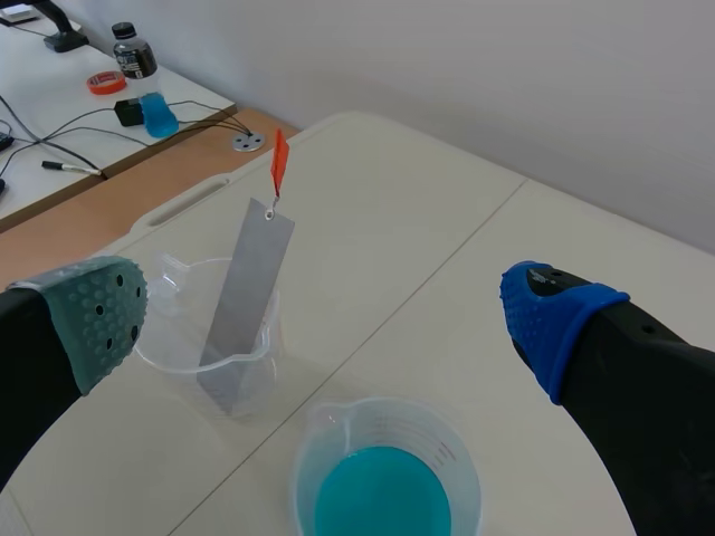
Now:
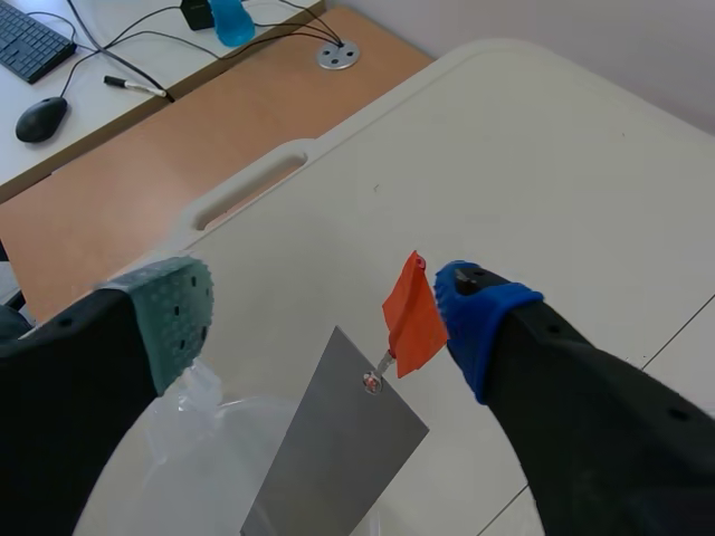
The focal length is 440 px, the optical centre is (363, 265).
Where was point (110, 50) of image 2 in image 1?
[48, 141]
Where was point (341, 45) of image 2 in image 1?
[250, 134]
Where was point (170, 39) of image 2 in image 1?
[104, 133]
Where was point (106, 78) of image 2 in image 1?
[44, 163]
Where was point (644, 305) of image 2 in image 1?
[442, 240]
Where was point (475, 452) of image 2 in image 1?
[345, 323]
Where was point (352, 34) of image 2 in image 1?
[259, 127]
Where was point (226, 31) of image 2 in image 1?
[153, 126]
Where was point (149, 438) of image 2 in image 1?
hidden
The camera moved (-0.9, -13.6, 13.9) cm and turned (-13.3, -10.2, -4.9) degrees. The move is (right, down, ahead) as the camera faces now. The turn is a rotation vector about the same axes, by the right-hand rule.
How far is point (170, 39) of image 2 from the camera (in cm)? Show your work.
Same point in image 1: (104, 133)
Lens distortion: small
Corrected for the turn = (104, 133) rotated by (13.3, 10.2, 4.9) degrees = (196, 9)
Disparity in y = 9 - 39 = -30 px
Pixels from centre = 9 - 265 = -256 px
Depth = (focal length · move down - pixels from centre · move ahead) / disparity = (440 · (-13.6) - (-256) · 13.9) / (-30) = (-5984 - (-3558.4)) / (-30) = -2425.6 / (-30) = 80.9 cm
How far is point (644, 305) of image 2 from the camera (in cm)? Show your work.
Same point in image 1: (442, 240)
Lens distortion: small
Corrected for the turn = (442, 240) rotated by (13.3, 10.2, 4.9) degrees = (539, 141)
Disparity in y = 141 - 305 = -164 px
Pixels from centre = 141 - 265 = -124 px
Depth = (focal length · move down - pixels from centre · move ahead) / disparity = (440 · (-13.6) - (-124) · 13.9) / (-164) = (-5984 - (-1723.6)) / (-164) = -4260.4 / (-164) = 26.0 cm
